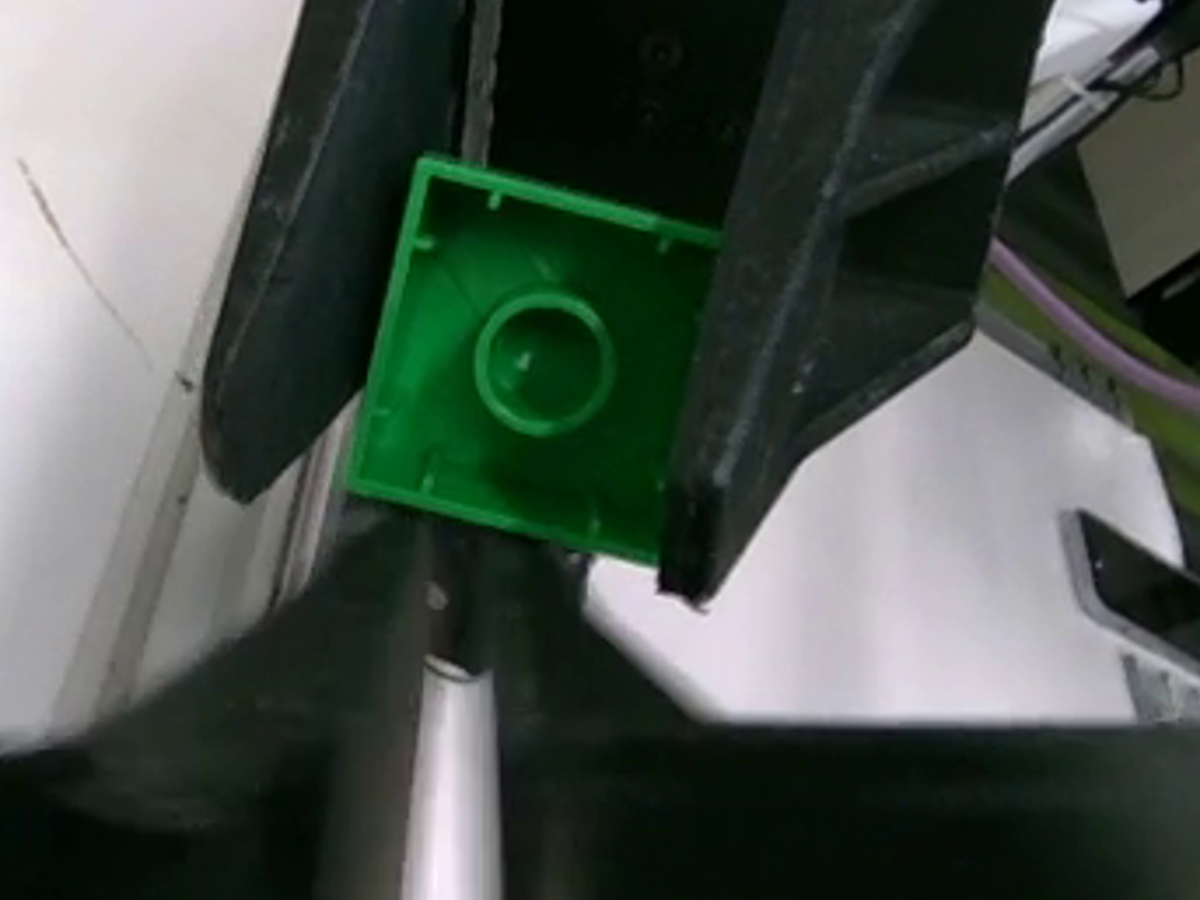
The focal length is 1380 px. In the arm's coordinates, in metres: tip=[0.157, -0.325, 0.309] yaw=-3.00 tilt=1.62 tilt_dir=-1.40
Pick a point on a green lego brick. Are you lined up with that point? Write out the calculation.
Green lego brick: pixel (544, 313)
Spot straight below the gripper: (451, 523)
Error right in the image ≈ -0.009 m (measured parallel to the ground, though from here the point appears right of the landing spot)
Error up in the image ≈ 0.003 m
Image right, in the arm's axes = (cos(yaw), sin(yaw)) = (cos(-3.00), sin(-3.00)) = (-0.990, -0.141)
Image up, in the arm's axes = (-sin(yaw), cos(yaw)) = (0.141, -0.990)
Move = error right × image right + error up × image up = -0.009 × (-0.990, -0.141) + 0.003 × (0.141, -0.990) = (0.009, -0.002) m
Goal = tip + move = (0.157, -0.325) + (0.009, -0.002) = (0.166, -0.327) m
Length of the move = √(0.009² + (-0.002)²) = 0.009 m
Lined up (within 0.02 m)? 0.009 < 0.02, so yes
